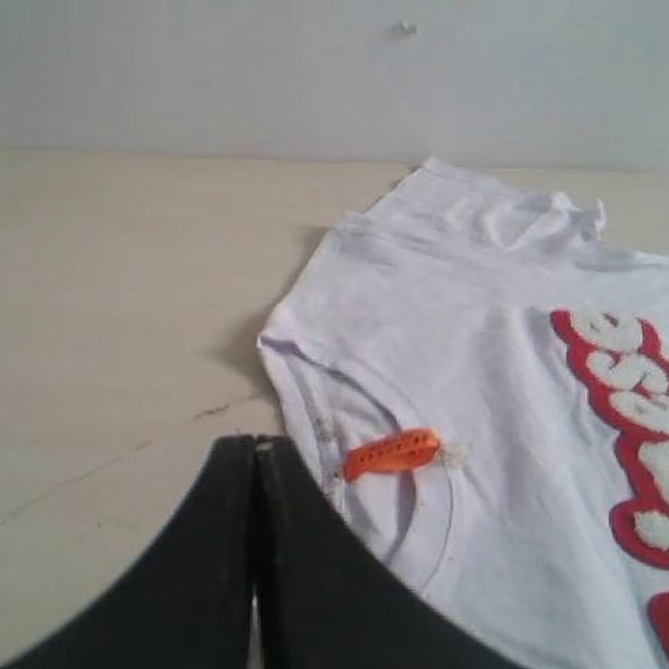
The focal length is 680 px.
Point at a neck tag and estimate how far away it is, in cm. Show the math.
Location: (392, 452)
Opposite edges: (345, 460), (440, 445)
Size in the image = √((440 − 345)² + (460 − 445)²) = 96 px
Real size ≈ 4.8 cm
Depth = focal length × real size ÷ size in the image = 680 × 4.8 ÷ 96 = 34.0 cm
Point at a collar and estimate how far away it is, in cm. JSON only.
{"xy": [363, 379], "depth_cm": 40.6}
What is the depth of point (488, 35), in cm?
60.4
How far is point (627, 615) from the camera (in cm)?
29.0
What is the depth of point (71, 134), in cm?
65.3
